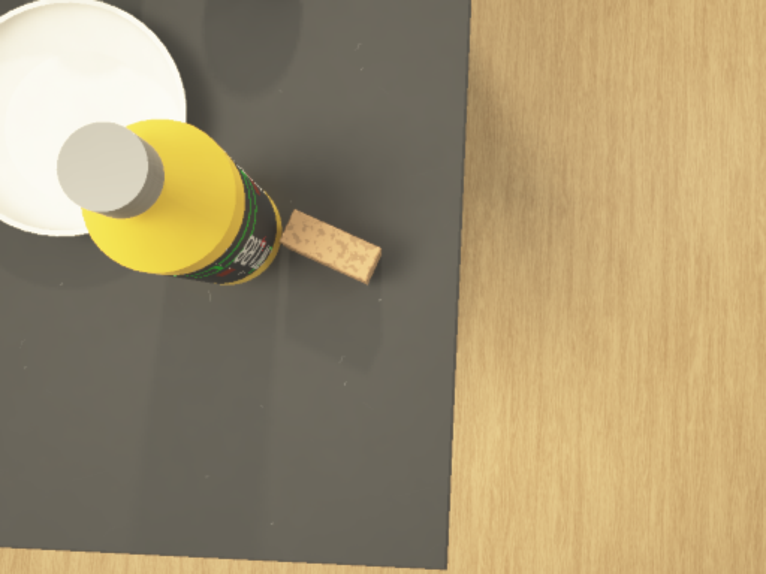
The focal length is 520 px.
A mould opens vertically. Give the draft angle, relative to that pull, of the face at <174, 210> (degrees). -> 34
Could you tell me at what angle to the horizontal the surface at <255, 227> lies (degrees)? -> 90
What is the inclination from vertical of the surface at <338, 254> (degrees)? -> 90
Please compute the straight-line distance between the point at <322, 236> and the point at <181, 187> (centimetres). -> 9.4
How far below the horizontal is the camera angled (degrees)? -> 87
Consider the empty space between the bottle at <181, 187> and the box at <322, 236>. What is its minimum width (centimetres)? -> 0.6
